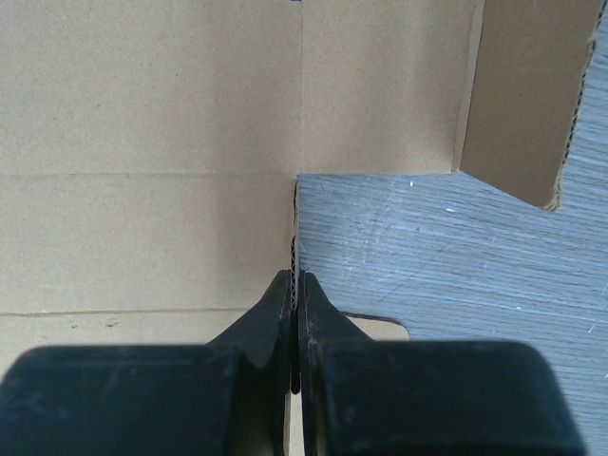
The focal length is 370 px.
Query: What's the distance from my viewpoint to the surface at (25, 280)? No need to be exact. Tell me briefly.
Result: Measured from the camera, the surface at (25, 280) is 16 cm away.
Query: What's the as-the-crow-flies distance from the surface at (540, 270) to the surface at (323, 47)? No need to be exact. Tell me briefly.
Result: The estimated distance from the surface at (323, 47) to the surface at (540, 270) is 14 cm.
Query: I need the actual distance from the surface at (200, 177) to the surface at (56, 305), not the on-screen one. No need to be exact. Tell me briefly.
Result: Measured point to point, the surface at (200, 177) and the surface at (56, 305) are 9 cm apart.
